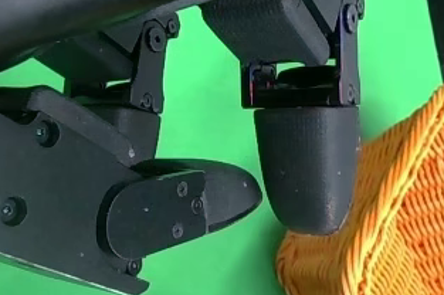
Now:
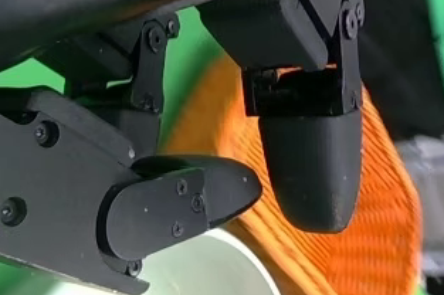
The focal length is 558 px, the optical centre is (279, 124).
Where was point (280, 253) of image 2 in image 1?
out of view
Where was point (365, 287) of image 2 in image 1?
out of view
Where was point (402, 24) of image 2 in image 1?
out of view
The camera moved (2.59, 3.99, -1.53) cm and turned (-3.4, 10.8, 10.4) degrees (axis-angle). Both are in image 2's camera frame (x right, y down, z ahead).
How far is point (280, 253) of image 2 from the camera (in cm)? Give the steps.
Match in image 1: out of view, so can't triangulate
Depth by eye ≈ 32.9 cm
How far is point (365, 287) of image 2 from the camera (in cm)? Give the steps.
Match in image 1: out of view, so can't triangulate
Depth by eye ≈ 51.0 cm
